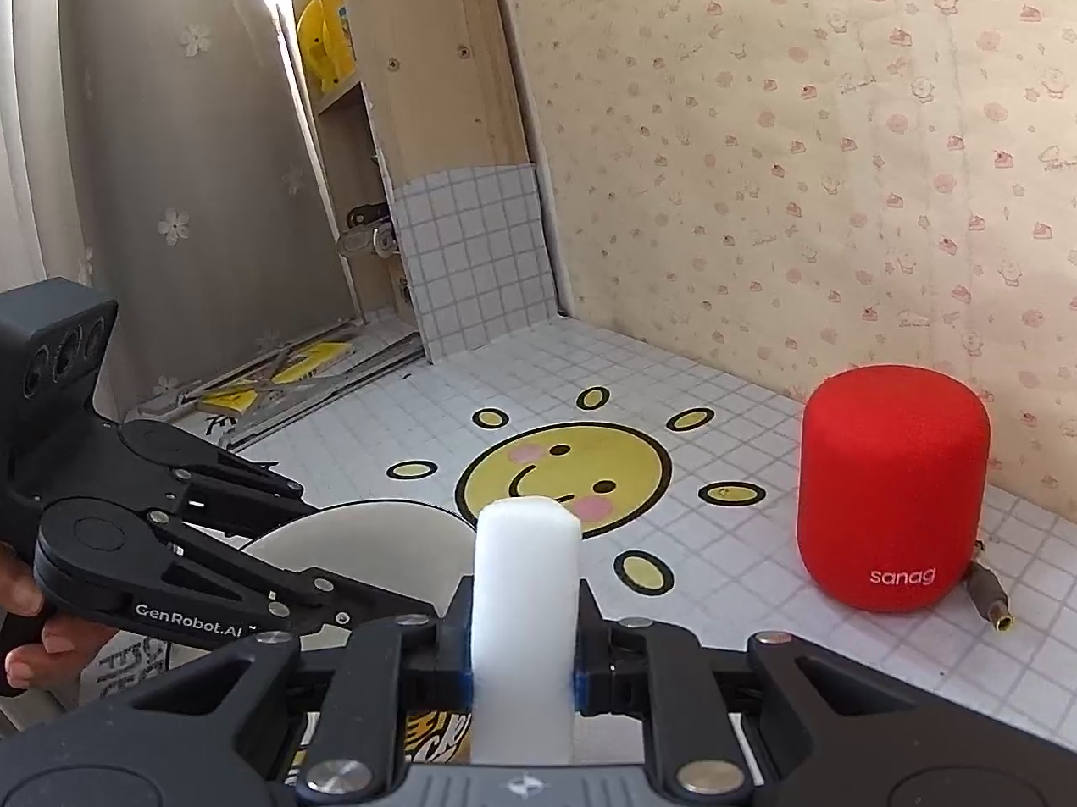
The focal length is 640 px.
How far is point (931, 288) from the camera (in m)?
0.260
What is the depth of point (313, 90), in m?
0.579
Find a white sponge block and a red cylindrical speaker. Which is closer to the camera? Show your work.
White sponge block: at (524, 617), depth ≈ 9.8 cm
Red cylindrical speaker: at (896, 442), depth ≈ 18.8 cm
Comparison: 9.8 < 18.8
Closer to the camera: white sponge block
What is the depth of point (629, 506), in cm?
31.8
